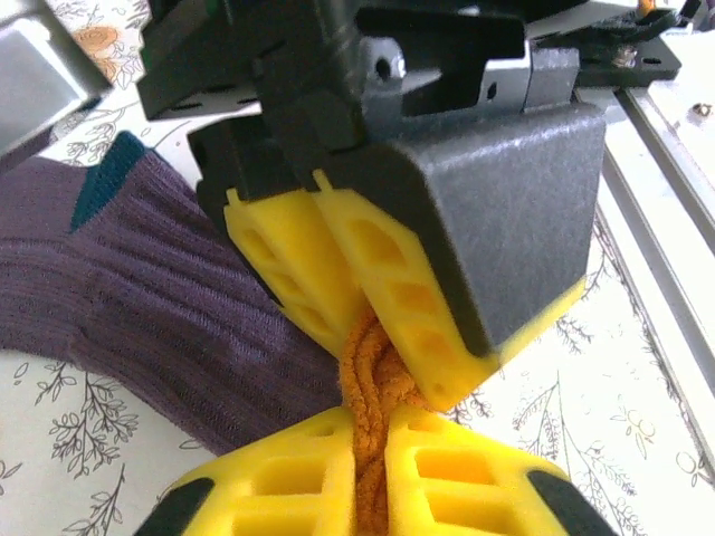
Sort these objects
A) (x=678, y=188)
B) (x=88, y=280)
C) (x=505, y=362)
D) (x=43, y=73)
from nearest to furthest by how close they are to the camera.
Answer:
(x=43, y=73) < (x=505, y=362) < (x=88, y=280) < (x=678, y=188)

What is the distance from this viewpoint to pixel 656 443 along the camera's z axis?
13.3cm

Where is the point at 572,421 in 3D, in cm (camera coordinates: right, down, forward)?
(6.7, 4.8, 13.6)

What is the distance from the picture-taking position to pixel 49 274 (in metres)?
0.152

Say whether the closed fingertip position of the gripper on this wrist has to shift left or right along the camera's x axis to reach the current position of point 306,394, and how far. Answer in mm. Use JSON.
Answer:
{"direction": "left", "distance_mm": 18}

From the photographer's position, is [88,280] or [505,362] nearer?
[505,362]

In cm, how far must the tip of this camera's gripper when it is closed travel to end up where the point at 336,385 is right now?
4.0

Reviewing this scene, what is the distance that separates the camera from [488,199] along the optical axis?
62mm

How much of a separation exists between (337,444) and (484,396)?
0.264ft

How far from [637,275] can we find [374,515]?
0.148 m

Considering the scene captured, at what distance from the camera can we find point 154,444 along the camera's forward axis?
129mm

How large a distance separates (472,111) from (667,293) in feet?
0.471

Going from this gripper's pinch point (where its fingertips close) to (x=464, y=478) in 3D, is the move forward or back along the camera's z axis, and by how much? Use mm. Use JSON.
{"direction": "back", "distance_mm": 21}

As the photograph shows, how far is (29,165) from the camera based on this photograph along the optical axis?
0.186m

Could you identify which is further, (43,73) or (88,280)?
(88,280)

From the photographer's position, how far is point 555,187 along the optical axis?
7.3 cm

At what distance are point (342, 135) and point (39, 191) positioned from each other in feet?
0.585

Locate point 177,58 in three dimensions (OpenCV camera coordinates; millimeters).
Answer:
(-33, -38, 78)

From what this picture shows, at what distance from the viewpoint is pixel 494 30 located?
0.073 metres

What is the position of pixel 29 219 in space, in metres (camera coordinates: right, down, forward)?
(-0.130, -0.019, 0.169)

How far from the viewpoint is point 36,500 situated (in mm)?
119

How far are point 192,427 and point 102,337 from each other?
44 millimetres

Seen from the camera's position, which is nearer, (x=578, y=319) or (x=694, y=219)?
(x=578, y=319)

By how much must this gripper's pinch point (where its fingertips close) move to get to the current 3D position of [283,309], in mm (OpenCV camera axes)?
(-22, -23, 22)

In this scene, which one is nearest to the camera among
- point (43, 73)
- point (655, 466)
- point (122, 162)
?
point (43, 73)

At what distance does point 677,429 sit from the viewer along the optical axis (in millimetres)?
136
